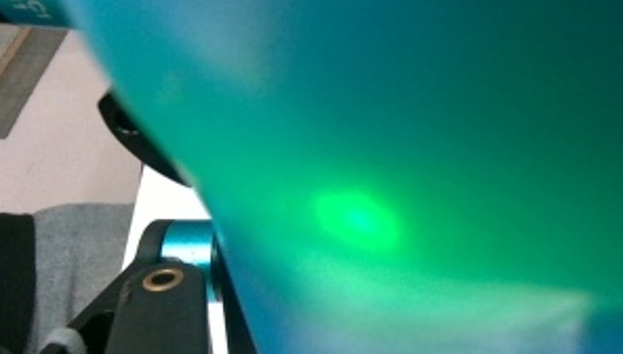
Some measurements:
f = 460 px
**Give the depth of pixel <182, 285> relative to the camera. Measure in metres. Digits only.**
0.07

**how far away is pixel <57, 45> from pixel <87, 85>
Measure in metres. Digits only.**
0.29

**Need depth of pixel <85, 154> from the camera. Measure in metres. Digits only.**
1.27

**Taking depth into account, what's the distance between pixel <85, 154> and pixel <36, 317> (metres)? Digits only.**
1.04

**Pixel <28, 76> is how far from the camera (metres)? Digits only.**
1.52

